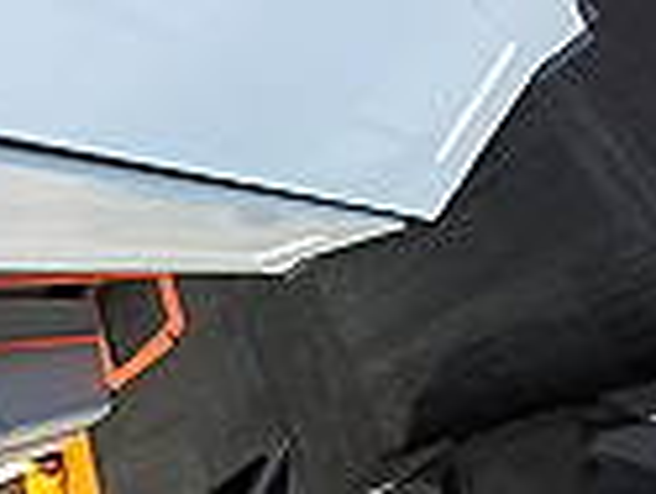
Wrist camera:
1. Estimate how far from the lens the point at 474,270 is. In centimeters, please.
83.6 cm
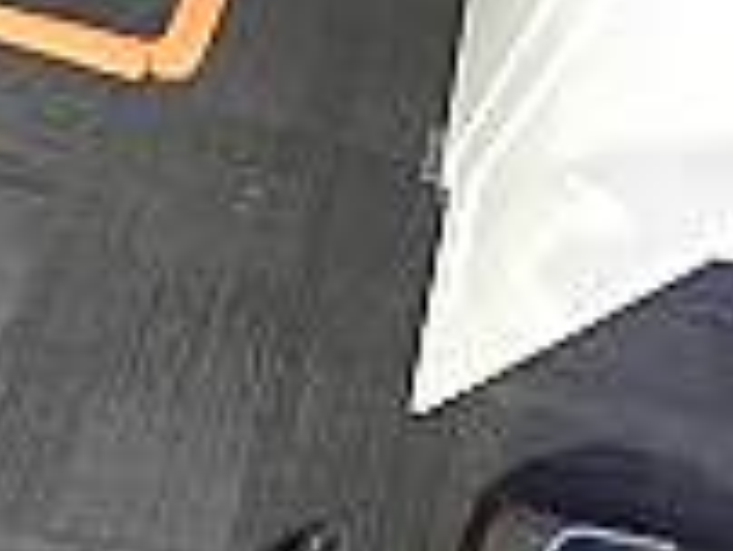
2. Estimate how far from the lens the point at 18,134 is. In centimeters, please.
95.7 cm
